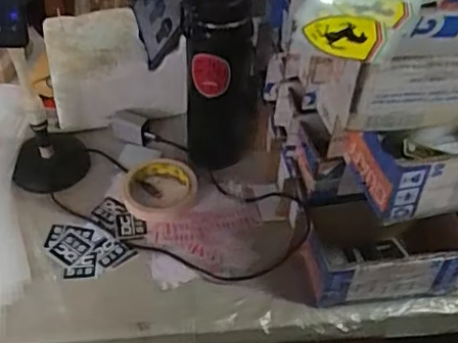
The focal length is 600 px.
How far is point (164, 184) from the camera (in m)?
0.774
